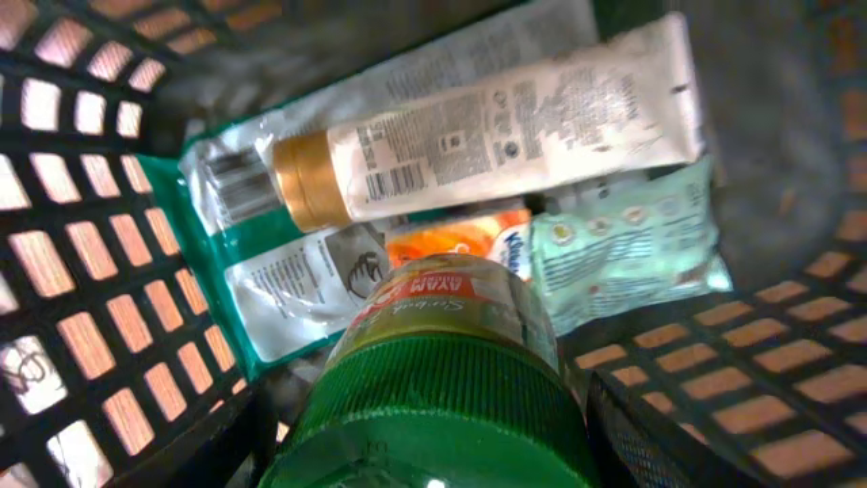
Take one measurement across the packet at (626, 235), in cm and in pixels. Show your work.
True size ~ 6.5 cm
Edges: (615, 195), (645, 305)
Size in pixels = sqrt((645 - 615)**2 + (305 - 195)**2) = 114 px
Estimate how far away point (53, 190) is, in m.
0.18
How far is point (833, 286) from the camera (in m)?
0.23
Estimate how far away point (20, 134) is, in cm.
17.2
